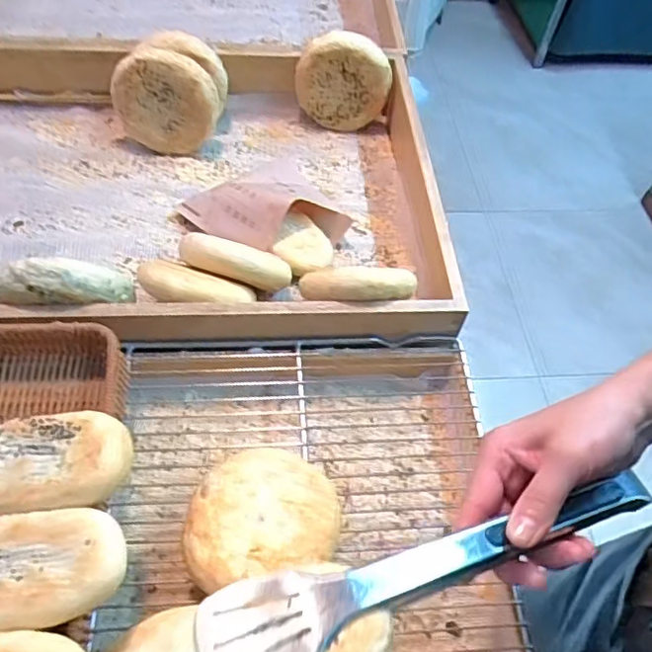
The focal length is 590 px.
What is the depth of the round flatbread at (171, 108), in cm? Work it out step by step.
Endpoints: (111, 101), (219, 101)
True size ~ 12.7 cm
Size in the image = 219 - 111 = 108 px
Depth = focal length * true size / size in the image = 590 * 12.7 / 108 = 69.4 cm
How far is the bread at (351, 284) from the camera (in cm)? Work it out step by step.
Endpoints: (298, 284), (417, 284)
True size ~ 10.5 cm
Size in the image = 417 - 298 = 119 px
Depth = focal length * true size / size in the image = 590 * 10.5 / 119 = 52.1 cm
